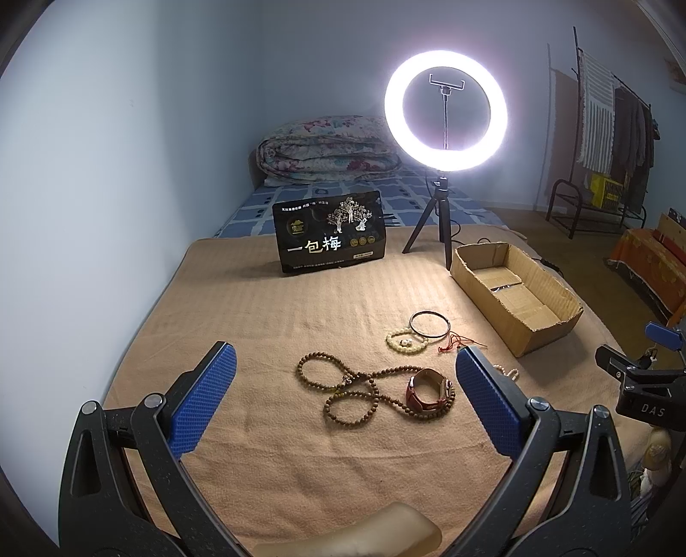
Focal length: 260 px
From where the picture was taken, the spot at pixel (x=153, y=172) is about 469 millimeters away.
Relative to the camera, the watch at (x=428, y=390) sits at a depth of 317 millimeters.
Of the spot at pixel (x=376, y=260) and the spot at pixel (x=193, y=304), nearest the camera position is the spot at pixel (x=193, y=304).
The spot at pixel (x=282, y=109) is at a depth of 1392 millimeters.
The distance between the lens and the spot at pixel (x=549, y=338) is 328 millimeters.
Measured from the camera, the spot at pixel (x=331, y=437) is 270 millimeters away.
Looking through the camera, the spot at pixel (x=329, y=77) is about 1296 millimeters away.
